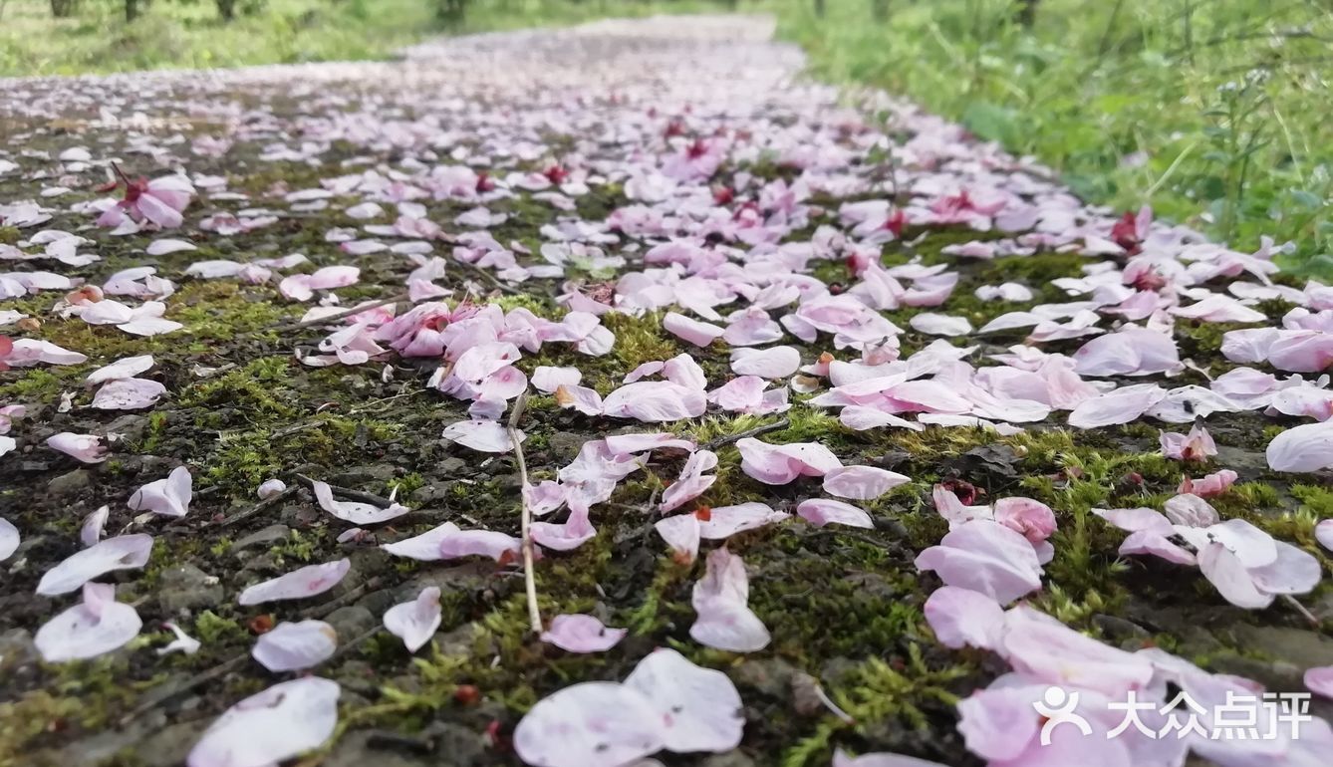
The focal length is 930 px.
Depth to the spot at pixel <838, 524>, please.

14.4 cm

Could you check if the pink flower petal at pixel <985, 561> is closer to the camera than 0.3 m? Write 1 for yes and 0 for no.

1

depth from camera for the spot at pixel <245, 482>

15.4 cm

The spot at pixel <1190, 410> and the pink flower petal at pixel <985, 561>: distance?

7.4 cm

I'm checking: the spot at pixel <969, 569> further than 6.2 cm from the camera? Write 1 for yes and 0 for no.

1

